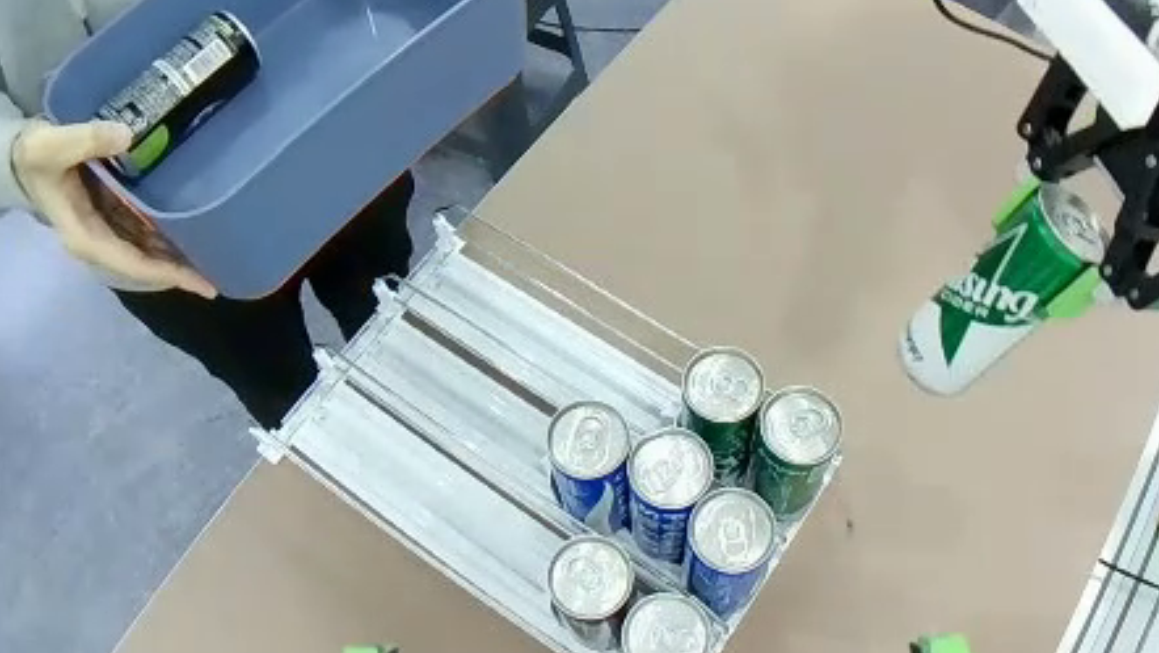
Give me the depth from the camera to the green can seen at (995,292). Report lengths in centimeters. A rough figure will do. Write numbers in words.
forty-six centimetres
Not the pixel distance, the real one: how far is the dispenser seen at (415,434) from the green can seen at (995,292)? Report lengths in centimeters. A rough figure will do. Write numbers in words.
forty-four centimetres
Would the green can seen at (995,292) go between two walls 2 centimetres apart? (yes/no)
no
